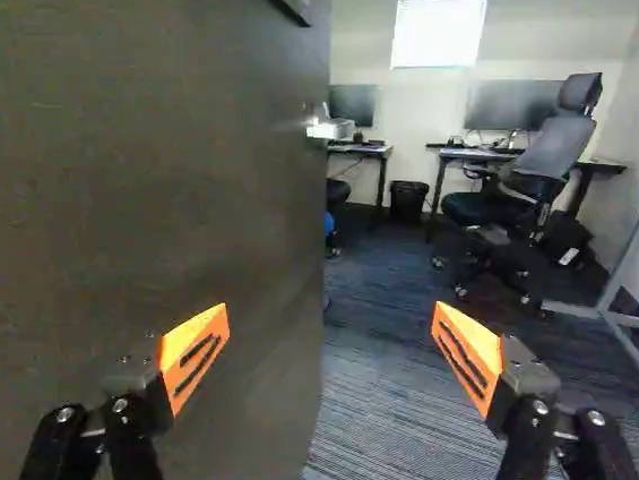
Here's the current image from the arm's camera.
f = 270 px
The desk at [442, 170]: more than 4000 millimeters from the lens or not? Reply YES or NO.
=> NO
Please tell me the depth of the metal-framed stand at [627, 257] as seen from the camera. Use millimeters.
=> 1253 millimeters
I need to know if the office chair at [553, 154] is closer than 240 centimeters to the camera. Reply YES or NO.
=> YES
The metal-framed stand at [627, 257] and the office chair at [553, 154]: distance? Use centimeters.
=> 64 centimeters
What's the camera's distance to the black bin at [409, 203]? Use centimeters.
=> 276 centimeters
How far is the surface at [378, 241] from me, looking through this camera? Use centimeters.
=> 241 centimeters
